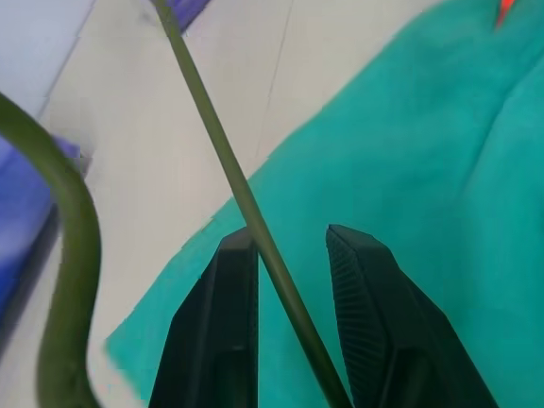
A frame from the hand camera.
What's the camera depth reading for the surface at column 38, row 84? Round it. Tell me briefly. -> Roughly 51 cm from the viewpoint.
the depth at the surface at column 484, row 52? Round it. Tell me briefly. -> It's roughly 19 cm from the lens.
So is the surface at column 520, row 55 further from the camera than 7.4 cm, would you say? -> Yes.
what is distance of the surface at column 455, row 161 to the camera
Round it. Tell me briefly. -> That's 17 cm.
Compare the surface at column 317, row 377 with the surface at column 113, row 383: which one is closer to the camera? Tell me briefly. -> The surface at column 317, row 377, I think.
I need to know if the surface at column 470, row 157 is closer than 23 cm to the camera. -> Yes.
